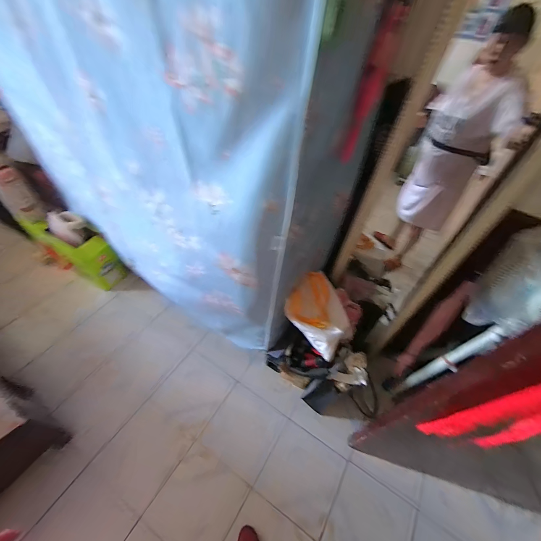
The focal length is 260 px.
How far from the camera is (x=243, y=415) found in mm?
1199

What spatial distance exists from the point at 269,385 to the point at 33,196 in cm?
160.9

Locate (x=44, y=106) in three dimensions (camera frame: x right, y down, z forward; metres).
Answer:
(-0.757, -0.549, 0.885)

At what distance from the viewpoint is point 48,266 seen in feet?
4.821

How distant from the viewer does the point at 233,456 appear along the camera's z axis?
109.5 centimetres

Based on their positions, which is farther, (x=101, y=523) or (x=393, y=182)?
(x=393, y=182)

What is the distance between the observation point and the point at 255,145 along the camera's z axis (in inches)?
20.49

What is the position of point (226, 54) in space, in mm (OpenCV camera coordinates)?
(-71, -349, 428)

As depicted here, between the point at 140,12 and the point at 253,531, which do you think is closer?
the point at 140,12

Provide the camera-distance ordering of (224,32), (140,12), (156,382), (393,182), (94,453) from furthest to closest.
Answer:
(393,182) → (156,382) → (94,453) → (140,12) → (224,32)

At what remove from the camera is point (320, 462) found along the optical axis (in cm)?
109.6

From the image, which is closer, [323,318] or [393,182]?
[323,318]

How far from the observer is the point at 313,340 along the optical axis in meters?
0.979

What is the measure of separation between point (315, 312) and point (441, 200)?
4.076 feet

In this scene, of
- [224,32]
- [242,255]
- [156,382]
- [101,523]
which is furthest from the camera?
[156,382]

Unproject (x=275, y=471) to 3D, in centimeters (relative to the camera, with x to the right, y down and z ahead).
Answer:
(2.1, 81.3, 106.9)

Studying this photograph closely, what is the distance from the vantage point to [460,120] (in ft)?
4.338

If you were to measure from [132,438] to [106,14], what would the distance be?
135.8 centimetres

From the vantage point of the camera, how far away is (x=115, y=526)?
0.924m

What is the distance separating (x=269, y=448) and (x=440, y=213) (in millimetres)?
1650

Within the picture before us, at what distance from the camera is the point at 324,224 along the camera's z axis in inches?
33.25

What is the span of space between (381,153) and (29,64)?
108.8 centimetres

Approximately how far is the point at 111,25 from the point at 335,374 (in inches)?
47.72
